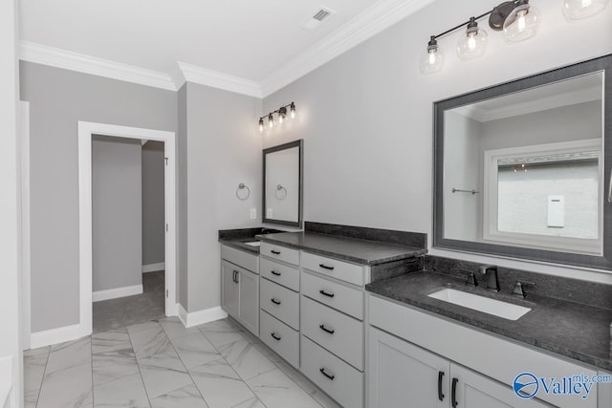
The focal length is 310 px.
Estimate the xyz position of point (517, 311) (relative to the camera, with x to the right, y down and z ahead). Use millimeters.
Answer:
(986, 503, 1459)

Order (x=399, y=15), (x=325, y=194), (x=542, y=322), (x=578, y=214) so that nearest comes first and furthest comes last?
(x=542, y=322) → (x=578, y=214) → (x=399, y=15) → (x=325, y=194)

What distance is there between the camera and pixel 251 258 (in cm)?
283

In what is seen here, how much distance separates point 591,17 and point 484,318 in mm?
1388

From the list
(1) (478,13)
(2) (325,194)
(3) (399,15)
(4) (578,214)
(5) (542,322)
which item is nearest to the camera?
(5) (542,322)

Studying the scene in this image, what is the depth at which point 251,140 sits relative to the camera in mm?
3713

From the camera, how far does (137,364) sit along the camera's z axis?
2537 mm

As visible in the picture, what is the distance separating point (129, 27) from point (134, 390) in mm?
2744

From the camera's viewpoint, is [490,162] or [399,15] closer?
[490,162]

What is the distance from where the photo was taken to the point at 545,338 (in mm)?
1065

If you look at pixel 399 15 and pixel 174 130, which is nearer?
pixel 399 15

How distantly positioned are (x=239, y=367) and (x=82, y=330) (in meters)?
1.73

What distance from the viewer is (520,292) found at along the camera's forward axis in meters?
1.54

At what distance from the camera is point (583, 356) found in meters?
0.96

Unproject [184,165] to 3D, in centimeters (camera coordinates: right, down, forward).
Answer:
(-130, -41, 334)

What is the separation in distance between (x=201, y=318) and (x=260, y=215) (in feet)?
4.31

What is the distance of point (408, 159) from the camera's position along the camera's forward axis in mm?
2141

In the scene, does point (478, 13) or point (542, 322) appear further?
point (478, 13)

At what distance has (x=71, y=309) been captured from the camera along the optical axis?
9.86 feet

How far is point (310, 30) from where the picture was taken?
2.54 m

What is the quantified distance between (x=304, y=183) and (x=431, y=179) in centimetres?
139

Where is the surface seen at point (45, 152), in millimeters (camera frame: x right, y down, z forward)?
(-2390, -474, 2873)

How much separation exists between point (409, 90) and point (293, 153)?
4.73ft
